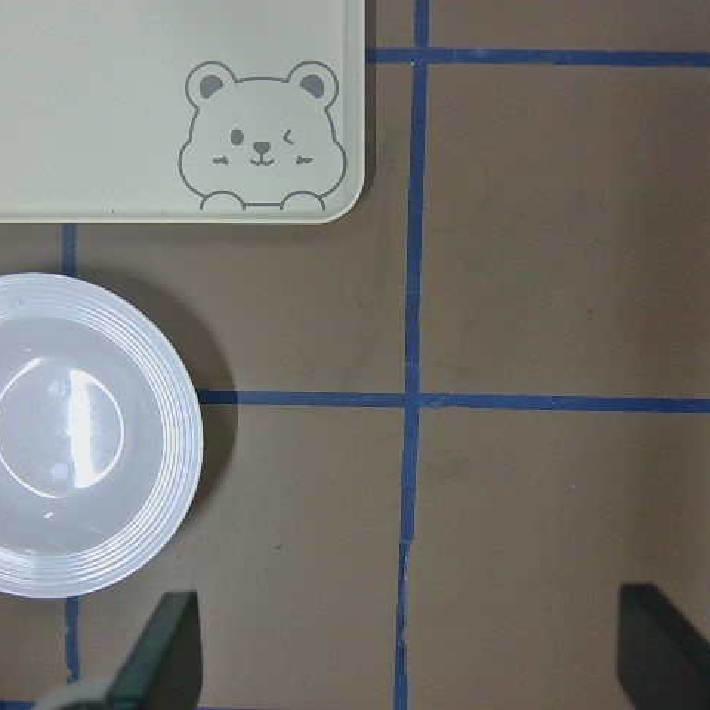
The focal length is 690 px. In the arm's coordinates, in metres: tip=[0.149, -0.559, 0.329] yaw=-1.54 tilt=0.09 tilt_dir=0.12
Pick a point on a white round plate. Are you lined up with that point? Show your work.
White round plate: at (43, 425)
Where the gripper would land: (379, 431)
Error right in the image ≈ -0.240 m
Error up in the image ≈ 0.011 m
Image right, in the arm's axes = (cos(yaw), sin(yaw)) = (cos(-1.54), sin(-1.54)) = (0.031, -1.000)
Image up, in the arm's axes = (-sin(yaw), cos(yaw)) = (1.000, 0.031)
Move = error right × image right + error up × image up = -0.240 × (0.031, -1.000) + 0.011 × (1.000, 0.031) = (0.004, 0.240) m
New position = tip + move = (0.149, -0.559) + (0.004, 0.240) = (0.153, -0.319) m
Length of the move = √(0.004² + 0.240²) = 0.240 m
Lined up (within 0.02 m)? 0.240 ≥ 0.02, so no
